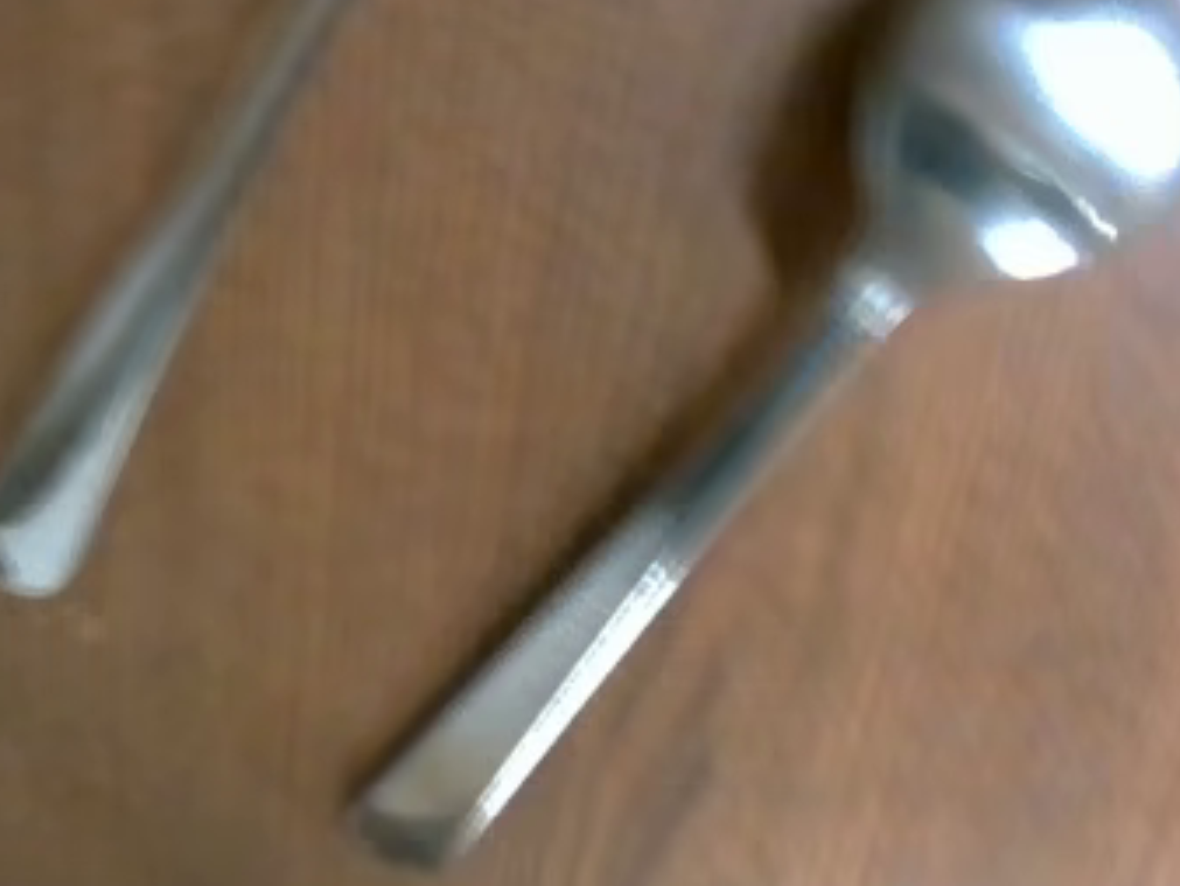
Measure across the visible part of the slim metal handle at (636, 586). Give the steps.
Actual size: about 12.2 cm
Opposite edges: (385, 853), (904, 302)
Size in pixels = sqrt((904 - 385)^2 + (853 - 302)^2) = 757 px
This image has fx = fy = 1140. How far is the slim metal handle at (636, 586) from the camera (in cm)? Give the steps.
Distance = focal length * actual size / size in pixels = 1140 * 12.2 / 757 = 18.4 cm
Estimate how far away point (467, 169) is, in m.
0.161
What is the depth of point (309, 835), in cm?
20.1
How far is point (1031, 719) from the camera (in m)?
0.178
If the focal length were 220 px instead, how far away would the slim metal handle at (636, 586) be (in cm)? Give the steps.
Distance = focal length * actual size / size in pixels = 220 * 12.2 / 757 = 3.5 cm
